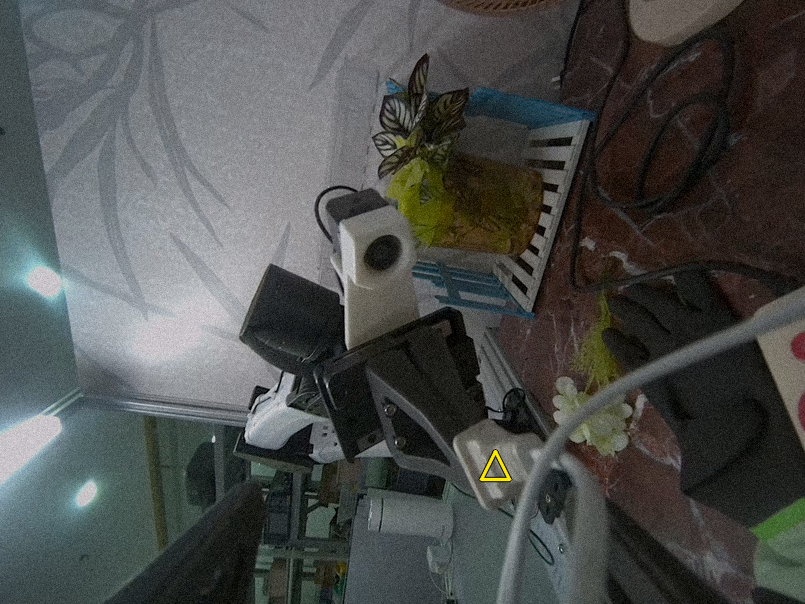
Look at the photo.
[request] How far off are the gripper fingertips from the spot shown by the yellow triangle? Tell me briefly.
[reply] About 1.7 inches straight-line.
